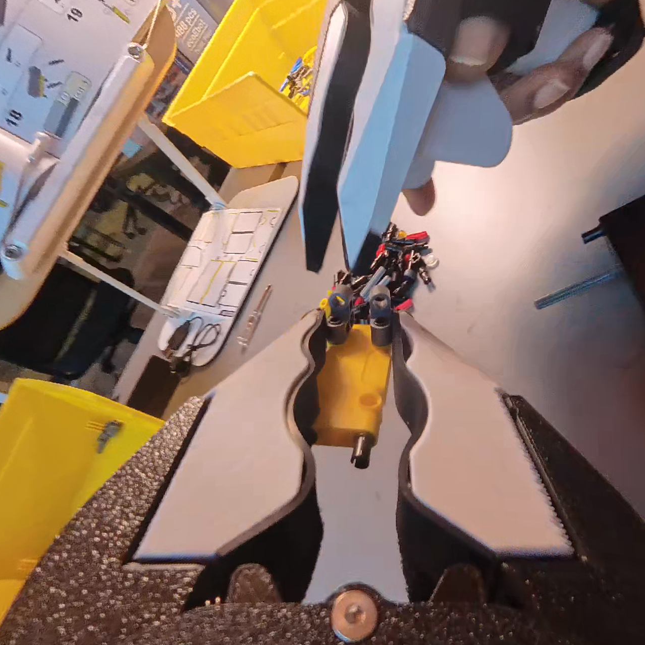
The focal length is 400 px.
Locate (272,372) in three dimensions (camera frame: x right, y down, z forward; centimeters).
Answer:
(-1.2, 1.4, 10.5)

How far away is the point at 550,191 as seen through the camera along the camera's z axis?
0.216 metres

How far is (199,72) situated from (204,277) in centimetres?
29.1

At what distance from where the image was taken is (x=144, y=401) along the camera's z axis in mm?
480

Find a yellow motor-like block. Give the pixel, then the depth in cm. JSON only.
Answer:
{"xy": [352, 394], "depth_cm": 12.0}

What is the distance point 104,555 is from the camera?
2.50 inches

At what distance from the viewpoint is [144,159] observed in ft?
5.831

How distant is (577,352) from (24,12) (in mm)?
448

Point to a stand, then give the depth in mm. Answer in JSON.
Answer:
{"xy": [76, 169], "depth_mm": 347}

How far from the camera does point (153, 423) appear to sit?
0.282m

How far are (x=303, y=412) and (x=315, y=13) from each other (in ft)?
1.932

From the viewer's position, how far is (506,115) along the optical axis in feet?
0.468

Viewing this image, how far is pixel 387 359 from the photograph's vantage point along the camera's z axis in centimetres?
13.2

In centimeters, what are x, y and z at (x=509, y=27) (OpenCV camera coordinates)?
(5.9, -9.0, 12.8)

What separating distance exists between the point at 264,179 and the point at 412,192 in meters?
0.363

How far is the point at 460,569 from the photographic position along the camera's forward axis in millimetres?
55
